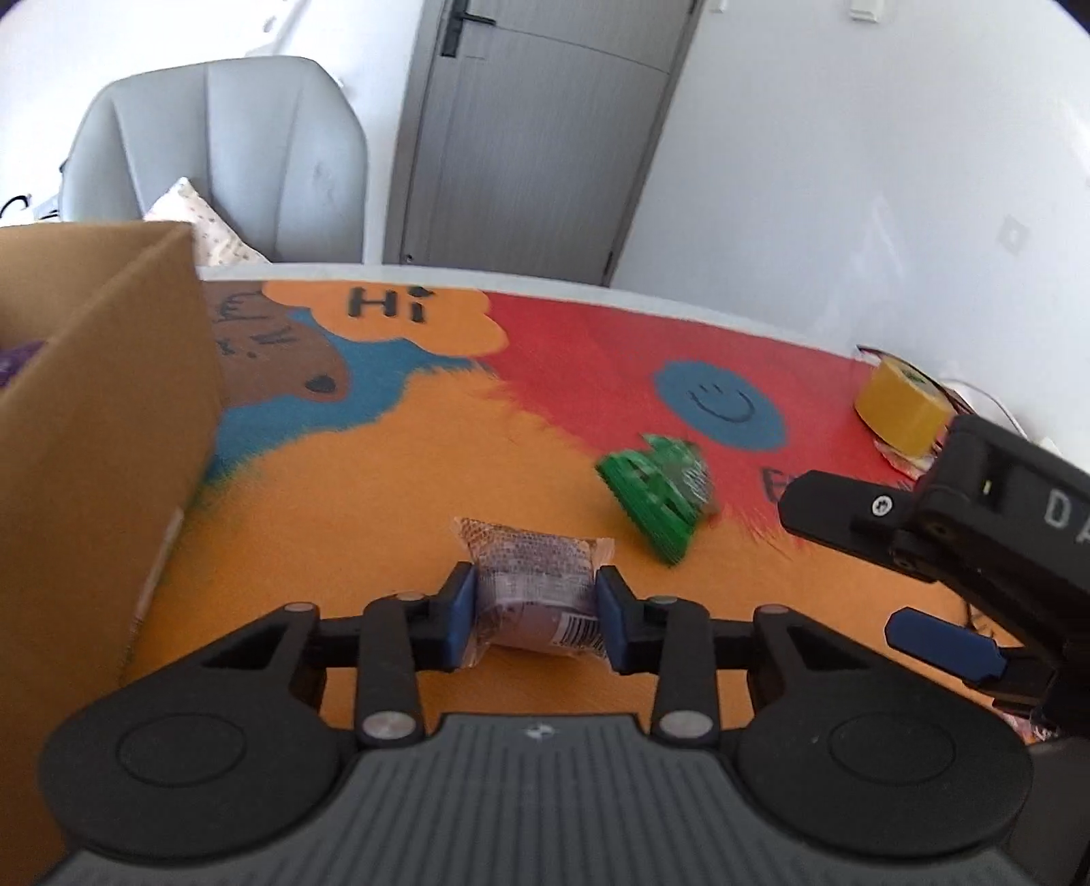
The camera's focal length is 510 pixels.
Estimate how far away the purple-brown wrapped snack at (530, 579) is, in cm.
15.0
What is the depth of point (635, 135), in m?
1.442
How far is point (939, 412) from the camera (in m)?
0.293
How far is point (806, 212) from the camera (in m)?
0.857
